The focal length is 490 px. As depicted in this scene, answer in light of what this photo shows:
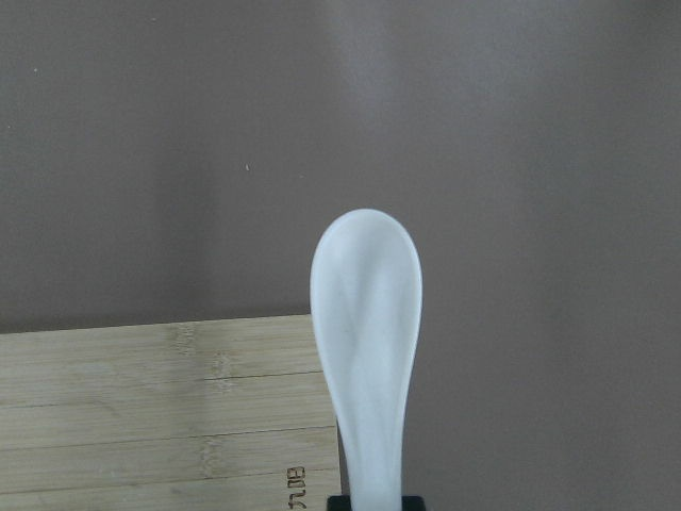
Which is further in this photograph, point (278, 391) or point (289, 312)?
point (289, 312)

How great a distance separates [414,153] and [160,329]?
0.645 feet

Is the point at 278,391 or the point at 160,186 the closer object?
the point at 278,391

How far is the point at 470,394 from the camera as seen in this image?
0.992 ft

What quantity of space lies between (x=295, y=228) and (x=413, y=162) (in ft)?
0.300

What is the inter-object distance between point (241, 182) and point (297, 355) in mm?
119

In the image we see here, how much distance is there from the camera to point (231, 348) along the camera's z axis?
28.6 centimetres

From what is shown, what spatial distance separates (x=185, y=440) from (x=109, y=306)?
95 millimetres

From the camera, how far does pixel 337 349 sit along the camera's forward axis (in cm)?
16.8

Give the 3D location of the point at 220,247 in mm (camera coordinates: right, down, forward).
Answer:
(-76, -7, 314)

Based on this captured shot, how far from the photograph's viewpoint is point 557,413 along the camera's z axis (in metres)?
0.302

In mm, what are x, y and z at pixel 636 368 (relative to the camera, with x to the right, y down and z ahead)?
(186, 70, 311)

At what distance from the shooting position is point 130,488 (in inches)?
10.51

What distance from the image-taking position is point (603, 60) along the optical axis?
0.358 m

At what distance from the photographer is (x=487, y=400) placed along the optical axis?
11.90 inches

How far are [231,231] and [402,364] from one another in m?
0.185

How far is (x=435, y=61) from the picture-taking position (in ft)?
1.152

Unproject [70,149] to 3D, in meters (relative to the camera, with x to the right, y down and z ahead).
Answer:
(-0.177, -0.071, 0.324)

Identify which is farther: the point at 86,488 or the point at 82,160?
the point at 82,160

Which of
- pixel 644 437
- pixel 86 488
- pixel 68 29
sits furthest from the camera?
pixel 68 29

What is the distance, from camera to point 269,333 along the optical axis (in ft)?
0.948

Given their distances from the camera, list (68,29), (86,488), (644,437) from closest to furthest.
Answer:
(86,488)
(644,437)
(68,29)

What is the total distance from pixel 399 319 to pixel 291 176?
0.180 m
